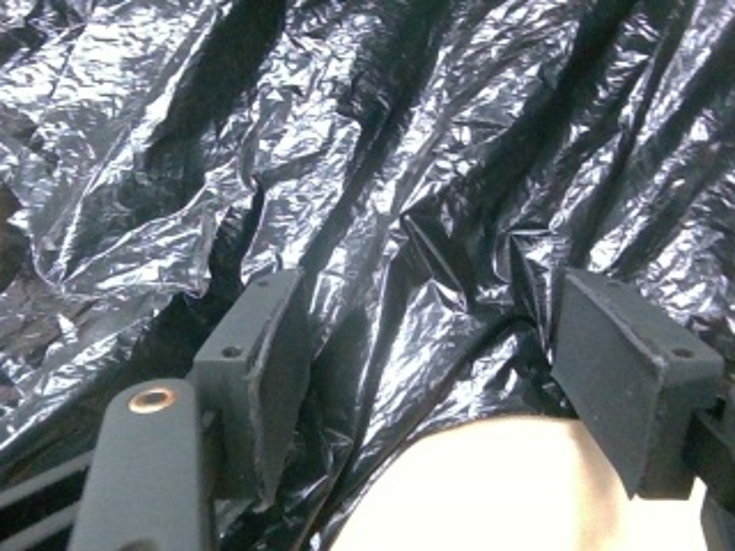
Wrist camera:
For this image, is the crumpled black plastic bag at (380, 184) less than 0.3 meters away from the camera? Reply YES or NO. YES
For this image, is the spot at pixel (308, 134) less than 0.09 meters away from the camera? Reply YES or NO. NO
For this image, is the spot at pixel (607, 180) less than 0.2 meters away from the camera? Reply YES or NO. YES
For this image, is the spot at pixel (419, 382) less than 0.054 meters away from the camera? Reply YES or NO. NO
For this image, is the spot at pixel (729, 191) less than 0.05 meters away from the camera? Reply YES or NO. NO
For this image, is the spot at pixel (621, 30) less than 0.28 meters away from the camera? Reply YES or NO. YES
